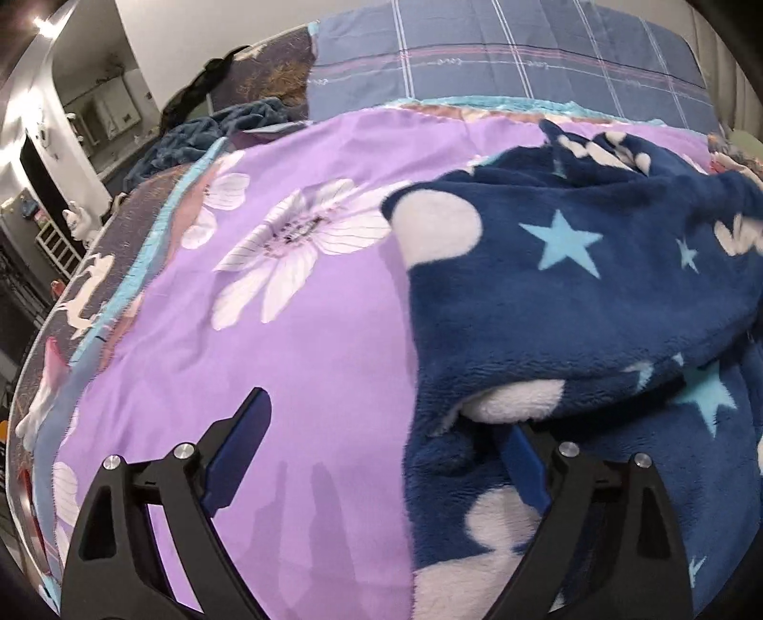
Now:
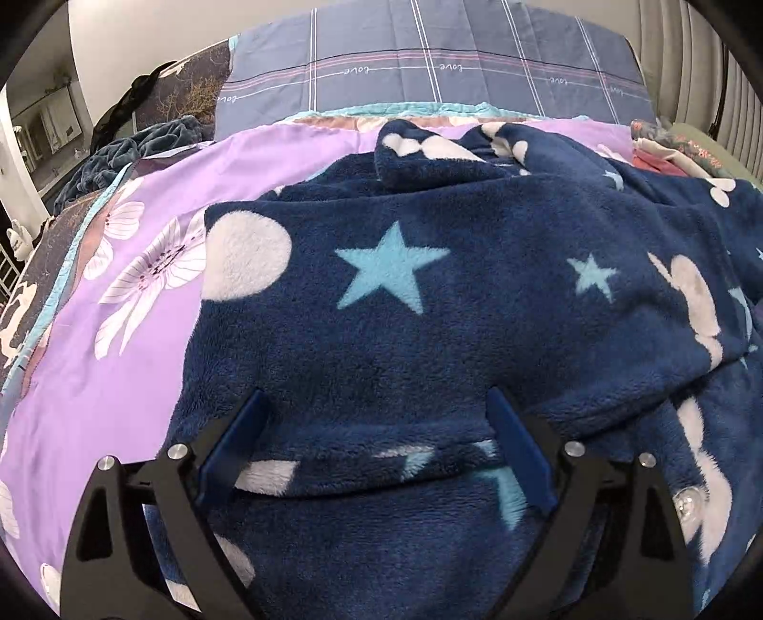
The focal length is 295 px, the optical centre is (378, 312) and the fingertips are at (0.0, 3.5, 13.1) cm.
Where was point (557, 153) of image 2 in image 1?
[674, 168]
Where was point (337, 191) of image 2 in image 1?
[520, 177]
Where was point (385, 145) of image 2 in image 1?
[562, 145]
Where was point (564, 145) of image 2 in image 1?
[672, 159]
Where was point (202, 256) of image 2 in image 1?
[371, 225]
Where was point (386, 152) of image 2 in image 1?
[566, 152]
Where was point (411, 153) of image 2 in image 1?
[584, 156]
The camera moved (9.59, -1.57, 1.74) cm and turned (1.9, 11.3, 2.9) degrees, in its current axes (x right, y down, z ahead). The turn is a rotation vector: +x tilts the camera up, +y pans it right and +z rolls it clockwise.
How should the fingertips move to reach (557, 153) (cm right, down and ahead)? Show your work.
Match in image 1: (674, 168)
Lens distortion: too large to triangulate
Depth by eye ~ 18.1 cm
Right of the camera ~ 14.6 cm
Down from the camera ~ -12.9 cm
From the fingertips = (right, down, depth) - fingertips = (14.6, -12.9, 18.1) - (0.0, 3.5, 13.1) = (14.6, -16.4, 5.0) cm
Between the fingers? no
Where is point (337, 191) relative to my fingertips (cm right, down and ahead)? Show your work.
Match in image 1: (520, 177)
Lens distortion: too large to triangulate
Depth by eye ~ 18.8 cm
Right of the camera ~ -2.8 cm
Down from the camera ~ -8.3 cm
From the fingertips = (right, down, depth) - fingertips = (-2.8, -8.3, 18.8) - (0.0, 3.5, 13.1) = (-2.8, -11.8, 5.7) cm
Between the fingers? no
